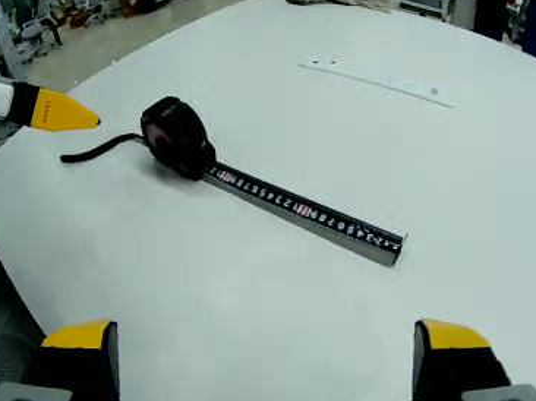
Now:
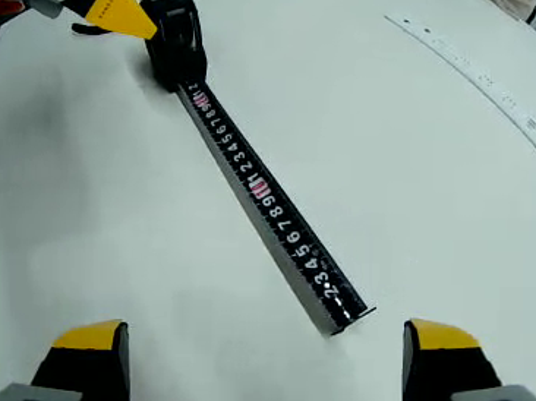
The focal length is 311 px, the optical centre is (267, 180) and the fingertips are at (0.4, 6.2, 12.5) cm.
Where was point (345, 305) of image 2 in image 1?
[390, 242]
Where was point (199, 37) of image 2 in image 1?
[205, 136]
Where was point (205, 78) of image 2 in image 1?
[216, 159]
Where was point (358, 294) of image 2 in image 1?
[394, 234]
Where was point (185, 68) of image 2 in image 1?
[199, 159]
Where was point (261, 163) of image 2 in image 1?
[295, 195]
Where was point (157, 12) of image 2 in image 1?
[169, 125]
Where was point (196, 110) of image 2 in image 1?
[228, 184]
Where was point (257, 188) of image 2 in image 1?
[302, 211]
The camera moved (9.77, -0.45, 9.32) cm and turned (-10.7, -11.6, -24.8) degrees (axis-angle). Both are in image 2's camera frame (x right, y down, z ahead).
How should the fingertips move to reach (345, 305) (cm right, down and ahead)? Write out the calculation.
Same point in image 1: (390, 242)
Lens distortion: large, but it mostly cancels out here
Corrected for the turn = (390, 242) rotated by (10.7, 11.6, 24.8) degrees = (433, 250)
Shift in x = 433 - 345 = 88 px
Pixels from centre = 433 - 267 = 166 px
Depth = (focal length · move right - pixels from centre · move ahead) / shift = (311 · 9.77 - 166 · 9.32) / 88 = (3038.47 - 1547.12) / 88 = 1491.35 / 88 = 16.9 cm
Right of the camera ≈ 4.6 cm
Down from the camera ≈ 7.4 cm
From the fingertips = (right, down, depth) - fingertips = (4.6, 7.4, 16.9) - (0.4, 6.2, 12.5) = (4.2, 1.2, 4.4) cm
Between the fingers? no
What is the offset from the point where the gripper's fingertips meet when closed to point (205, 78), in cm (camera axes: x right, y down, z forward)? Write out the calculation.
Same point in image 1: (216, 159)
Lens distortion: small
Corrected for the turn = (216, 159) rotated by (10.7, 11.6, 24.8) degrees = (304, 95)
Shift in x = 304 - 205 = 99 px
Pixels from centre = 304 - 267 = 37 px
Depth = (focal length · move right - pixels from centre · move ahead) / shift = (311 · 9.77 - 37 · 9.32) / 99 = (3038.47 - 344.84) / 99 = 2693.63 / 99 = 27.2 cm
Right of the camera ≈ -5.7 cm
Down from the camera ≈ -9.4 cm
From the fingertips = (right, down, depth) - fingertips = (-5.7, -9.4, 27.2) - (0.4, 6.2, 12.5) = (-6.1, -15.6, 14.7) cm
Between the fingers? no
